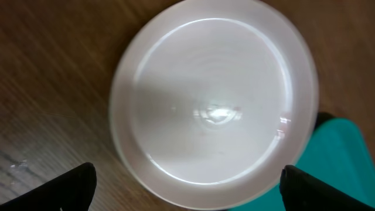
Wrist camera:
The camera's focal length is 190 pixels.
Operator: To get my fingers lined up with the tray near (x=336, y=158), which way and how far do I move sideways?
Robot: 20 centimeters right
Operator: How far forward of the tool tip is the tray near (x=336, y=158), along the tool axis?
Robot: 13 centimeters
